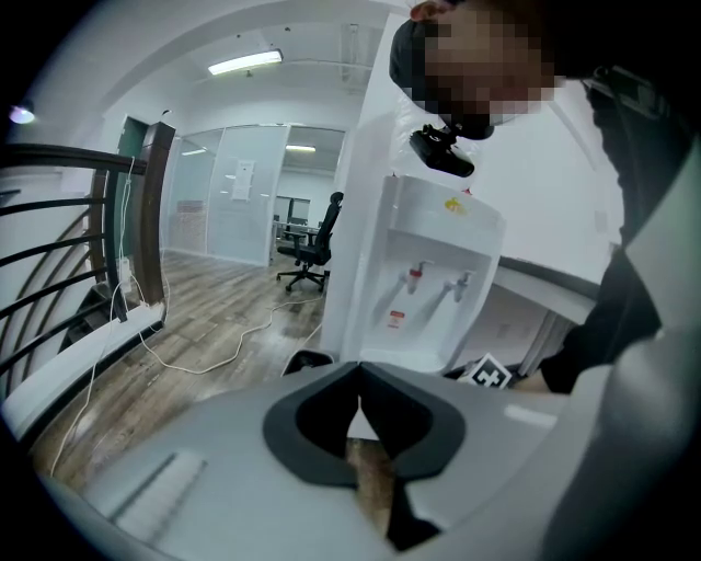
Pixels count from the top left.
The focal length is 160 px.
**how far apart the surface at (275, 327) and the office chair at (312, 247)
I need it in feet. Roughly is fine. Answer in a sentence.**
The distance from the surface at (275, 327) to the office chair at (312, 247) is 4 feet.

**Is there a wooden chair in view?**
no

